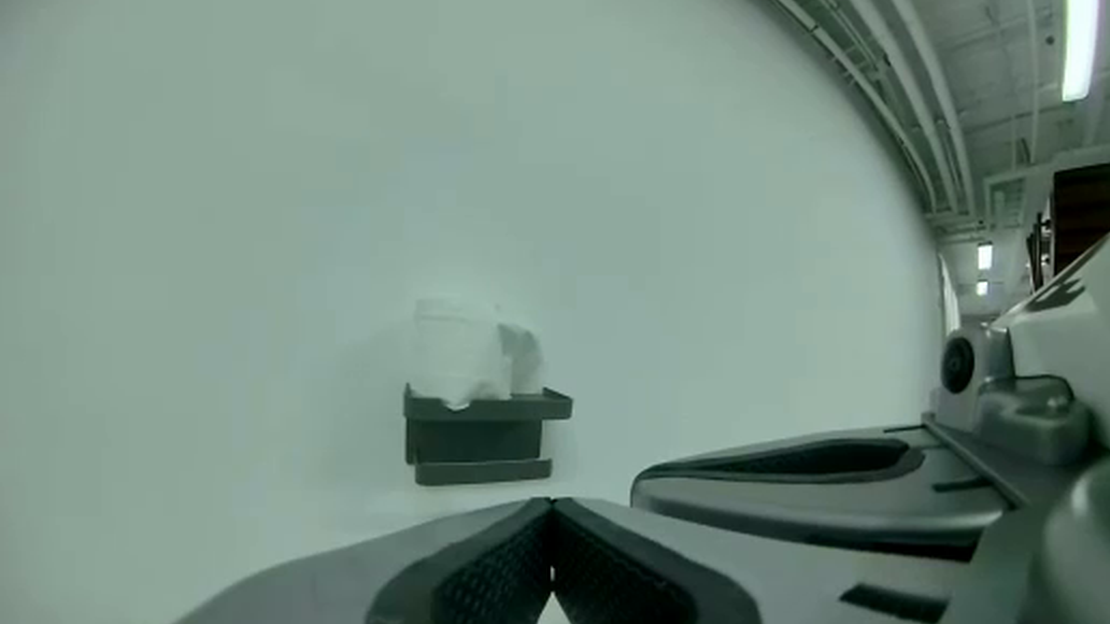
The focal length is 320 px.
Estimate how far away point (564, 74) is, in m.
0.449
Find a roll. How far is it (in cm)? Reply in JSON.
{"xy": [467, 351], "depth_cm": 28.5}
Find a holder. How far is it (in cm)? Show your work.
Position in the image: (482, 437)
Edge pixels: (404, 435), (542, 437)
Size in pixels = sqrt((542 - 404)**2 + (437 - 435)**2) = 138 px
Real size ~ 17.3 cm
Distance = focal length * real size / size in pixels = 320 * 17.3 / 138 = 40.1 cm
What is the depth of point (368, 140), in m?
0.341
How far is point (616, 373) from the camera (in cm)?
47.1
